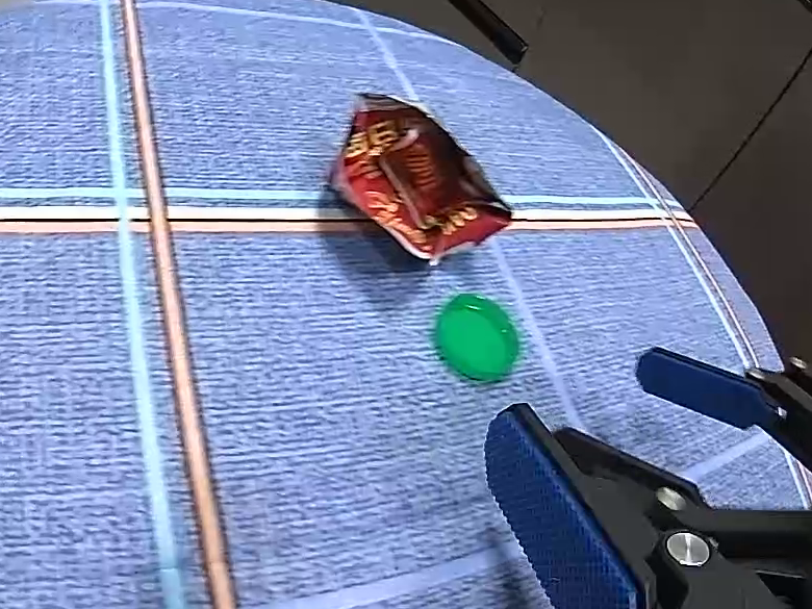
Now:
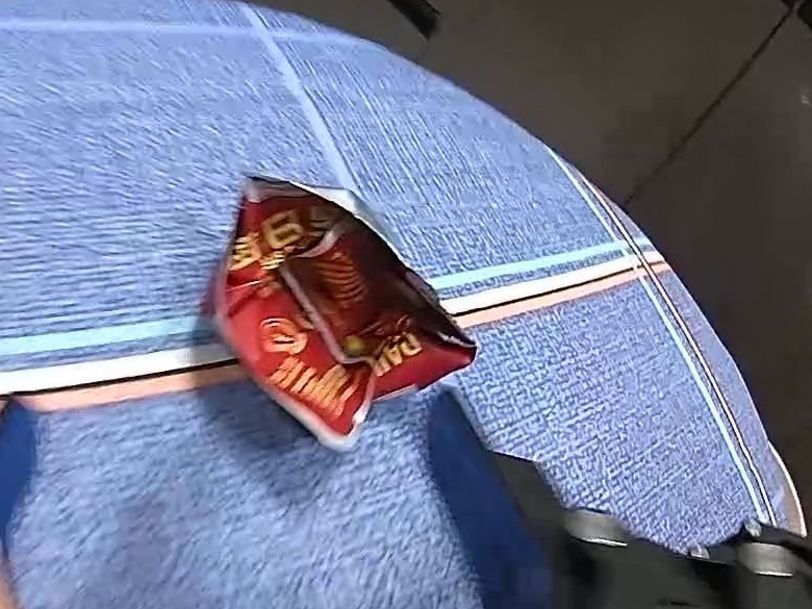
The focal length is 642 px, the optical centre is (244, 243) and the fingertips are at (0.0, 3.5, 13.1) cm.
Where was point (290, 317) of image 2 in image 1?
[386, 192]
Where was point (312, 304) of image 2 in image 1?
[402, 187]
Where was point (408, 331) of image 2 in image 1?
[467, 206]
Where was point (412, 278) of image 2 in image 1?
[472, 174]
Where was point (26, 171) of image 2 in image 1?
[201, 95]
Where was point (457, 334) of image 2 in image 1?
[503, 204]
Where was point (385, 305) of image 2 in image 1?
[454, 196]
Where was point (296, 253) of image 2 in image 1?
[391, 147]
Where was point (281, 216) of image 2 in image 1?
[381, 125]
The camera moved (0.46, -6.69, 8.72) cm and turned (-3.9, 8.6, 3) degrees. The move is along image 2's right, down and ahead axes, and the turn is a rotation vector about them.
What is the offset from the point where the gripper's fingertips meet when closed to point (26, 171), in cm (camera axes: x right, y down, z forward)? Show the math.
Match in image 1: (201, 95)
Lens distortion: small
With the camera's turn undone = (201, 95) rotated by (3.9, -8.6, -3) degrees = (91, 49)
Shift in y = 49 − 171 = -122 px
Pixels from centre = 49 − 243 = -194 px
Depth = (focal length × move down − pixels from centre × move ahead) / shift = (642 × (-6.69) − (-194) × 8.72) / (-122) = (-4294.98 − (-1691.68)) / (-122) = -2603.3 / (-122) = 21.3 cm
Right of the camera ≈ -7.6 cm
Down from the camera ≈ -2.5 cm
Offset = (right, down, depth) − fingertips = (-7.6, -2.5, 21.3) − (0.0, 3.5, 13.1) = (-7.6, -6.0, 8.2) cm
Between the fingers? no
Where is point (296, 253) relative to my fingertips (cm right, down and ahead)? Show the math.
Match in image 1: (391, 147)
Lens distortion: small
With the camera's turn undone = (391, 147) rotated by (3.9, -8.6, -3) degrees = (287, 99)
Shift in y = 99 − 253 = -154 px
Pixels from centre = 99 − 243 = -144 px
Depth = (focal length × move down − pixels from centre × move ahead) / shift = (642 × (-6.69) − (-144) × 8.72) / (-154) = (-4294.98 − (-1255.68)) / (-154) = -3039.3 / (-154) = 19.7 cm
Right of the camera = (x − centre x) × depth / focal length = (296 − 244) × 19.7 / 642 = 1.6 cm
Down from the camera = (y − centre y) × depth / focal length = (253 − 243) × 19.7 / 642 = 0.3 cm
Offset = (right, down, depth) − fingertips = (1.6, 0.3, 19.7) − (0.0, 3.5, 13.1) = (1.6, -3.2, 6.6) cm
Between the fingers? no
